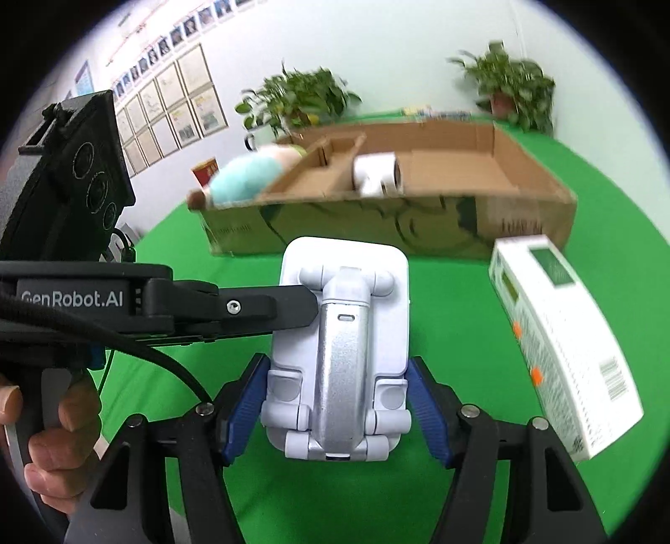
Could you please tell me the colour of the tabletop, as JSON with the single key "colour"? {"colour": "green"}
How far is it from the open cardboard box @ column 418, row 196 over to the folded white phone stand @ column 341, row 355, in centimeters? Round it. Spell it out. fifteen centimetres
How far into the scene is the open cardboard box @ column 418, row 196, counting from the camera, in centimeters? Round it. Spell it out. nineteen centimetres
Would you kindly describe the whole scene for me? A black gripper with blue pads holds a folded white and silver device above a green table, with a person's hand visible at the left. On the table are an open cardboard box with a white object inside, a white carton at the right, and a soft-looking light blue item at the left. Leafy potted plants stand towards the back, and rows of frames and small pictures hang on the white wall.
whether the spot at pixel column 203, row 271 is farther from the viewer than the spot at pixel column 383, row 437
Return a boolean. true
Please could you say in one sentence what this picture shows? The picture shows a hand-held gripper grasping a folded white and silver device in front of a green table with an open cardboard box, a white carton and potted plants.
